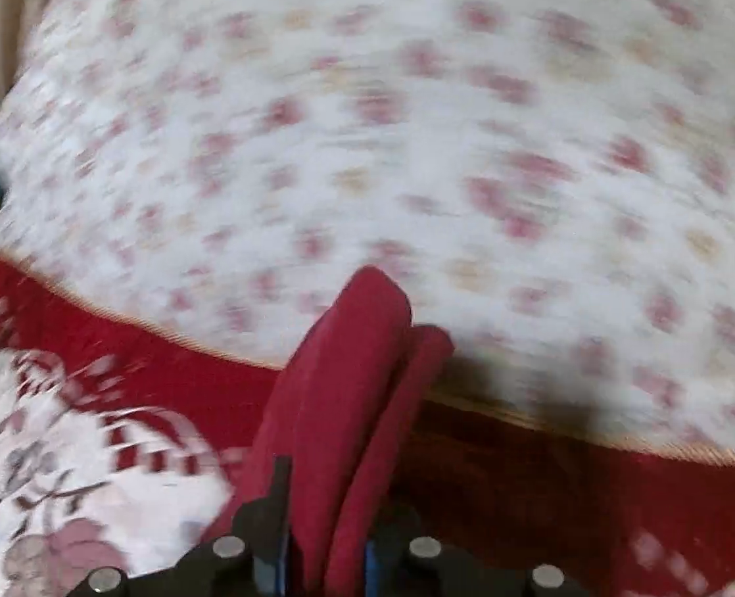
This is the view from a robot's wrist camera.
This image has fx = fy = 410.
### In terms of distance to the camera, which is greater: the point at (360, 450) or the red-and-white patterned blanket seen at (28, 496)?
The red-and-white patterned blanket seen at (28, 496).

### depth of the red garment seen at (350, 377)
10.0 cm.

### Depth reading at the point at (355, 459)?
8.8 cm.

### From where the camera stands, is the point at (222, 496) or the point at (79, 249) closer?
The point at (222, 496).

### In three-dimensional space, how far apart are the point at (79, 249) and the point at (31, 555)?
37.5 cm.

